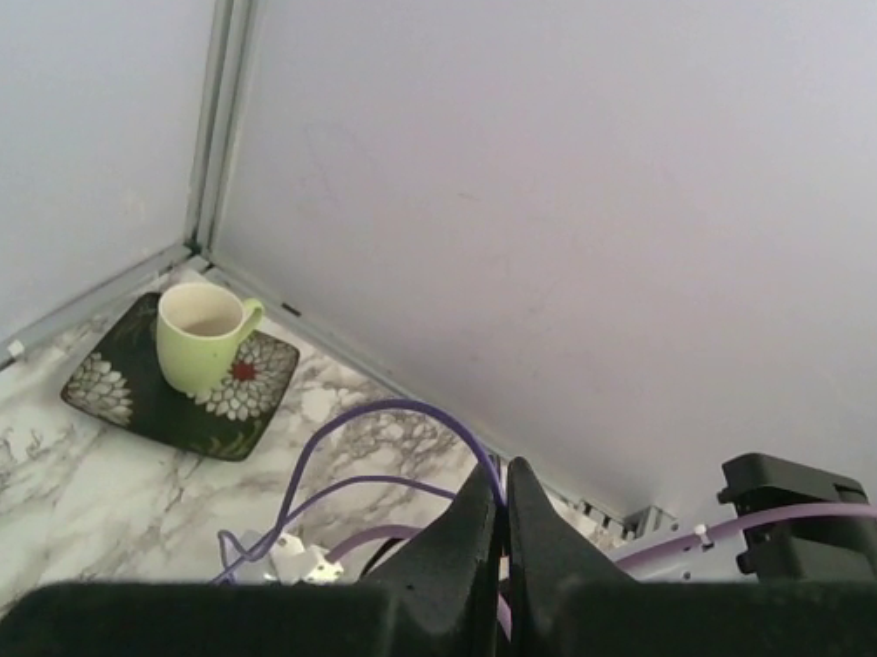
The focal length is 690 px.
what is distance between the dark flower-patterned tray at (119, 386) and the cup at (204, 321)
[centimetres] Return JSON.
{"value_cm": 11.1}
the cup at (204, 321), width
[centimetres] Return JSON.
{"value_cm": 7.8}
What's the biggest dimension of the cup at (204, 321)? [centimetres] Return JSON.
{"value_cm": 12.3}
